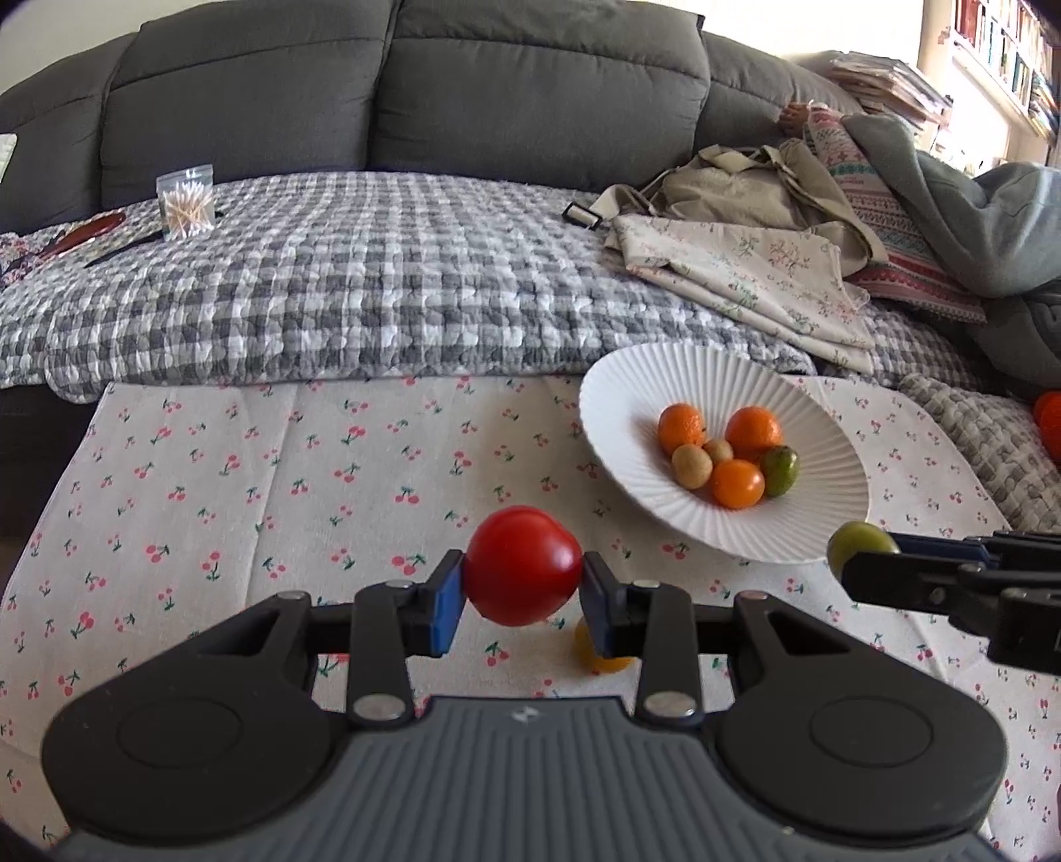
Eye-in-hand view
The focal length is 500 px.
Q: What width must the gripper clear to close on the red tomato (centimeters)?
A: 3cm
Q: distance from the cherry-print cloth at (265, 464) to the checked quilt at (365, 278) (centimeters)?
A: I'd say 17cm.
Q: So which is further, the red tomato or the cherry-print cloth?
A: It's the cherry-print cloth.
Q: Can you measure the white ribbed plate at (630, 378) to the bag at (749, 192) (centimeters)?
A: I'd say 50cm.
